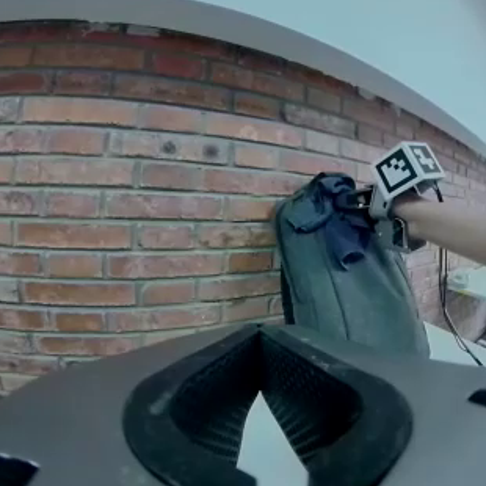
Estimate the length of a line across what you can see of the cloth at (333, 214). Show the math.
Real size ≈ 16.4 cm
Opposite edges: (305, 188), (367, 244)
Size in pixels = sqrt((367 - 305)^2 + (244 - 188)^2) = 84 px
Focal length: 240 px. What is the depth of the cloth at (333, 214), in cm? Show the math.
Distance from the camera = focal length * real size / size in pixels = 240 * 16.4 / 84 = 46.9 cm
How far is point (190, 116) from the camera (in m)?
0.45
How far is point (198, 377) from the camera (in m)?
0.07
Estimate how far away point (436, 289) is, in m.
0.88
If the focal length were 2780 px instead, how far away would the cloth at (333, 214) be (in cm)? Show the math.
Distance from the camera = focal length * real size / size in pixels = 2780 * 16.4 / 84 = 542.8 cm
